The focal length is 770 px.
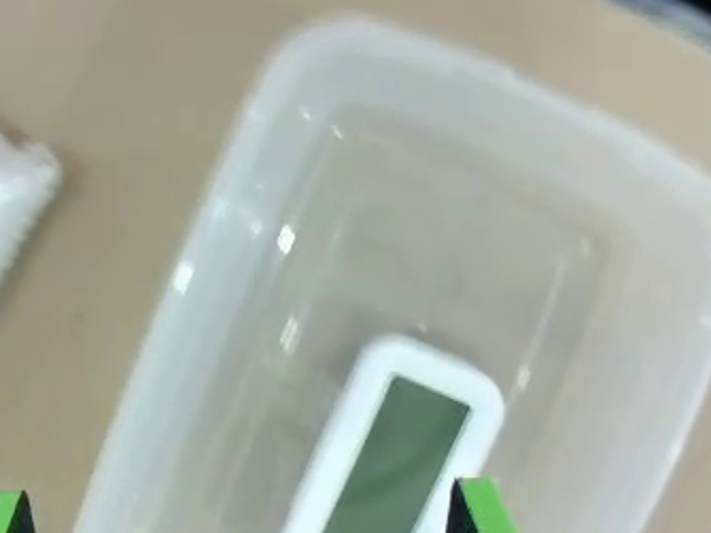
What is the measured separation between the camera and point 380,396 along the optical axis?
34.6 cm

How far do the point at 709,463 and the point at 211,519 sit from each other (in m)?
0.28

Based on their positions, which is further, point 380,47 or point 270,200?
point 270,200

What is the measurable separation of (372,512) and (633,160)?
19.4 centimetres

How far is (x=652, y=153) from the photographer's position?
0.950 feet

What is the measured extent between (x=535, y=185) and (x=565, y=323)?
72mm

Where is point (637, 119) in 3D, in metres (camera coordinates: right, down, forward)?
(0.150, -0.076, 0.387)

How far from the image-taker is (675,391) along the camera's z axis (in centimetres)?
30.2

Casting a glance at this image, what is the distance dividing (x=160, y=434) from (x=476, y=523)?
9.68 inches

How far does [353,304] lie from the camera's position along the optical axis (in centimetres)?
39.3

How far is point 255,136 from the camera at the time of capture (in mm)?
294

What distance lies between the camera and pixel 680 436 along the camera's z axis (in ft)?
0.97

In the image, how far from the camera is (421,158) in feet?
1.27

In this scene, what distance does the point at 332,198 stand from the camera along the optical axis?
390 millimetres

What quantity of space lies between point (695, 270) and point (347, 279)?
17.2 cm

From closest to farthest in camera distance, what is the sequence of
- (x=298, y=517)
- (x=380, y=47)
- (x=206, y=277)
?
1. (x=380, y=47)
2. (x=206, y=277)
3. (x=298, y=517)

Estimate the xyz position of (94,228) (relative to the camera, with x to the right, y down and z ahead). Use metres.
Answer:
(-0.137, -0.021, 0.392)

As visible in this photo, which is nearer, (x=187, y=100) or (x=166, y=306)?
(x=166, y=306)

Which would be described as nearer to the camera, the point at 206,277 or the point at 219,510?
the point at 206,277

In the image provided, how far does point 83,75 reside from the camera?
0.39 m

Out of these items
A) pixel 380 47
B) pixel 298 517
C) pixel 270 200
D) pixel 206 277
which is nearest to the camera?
pixel 380 47

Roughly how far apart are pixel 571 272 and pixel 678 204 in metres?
0.10

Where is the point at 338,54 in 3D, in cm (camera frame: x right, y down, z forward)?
(-0.5, -8.0, 28.5)
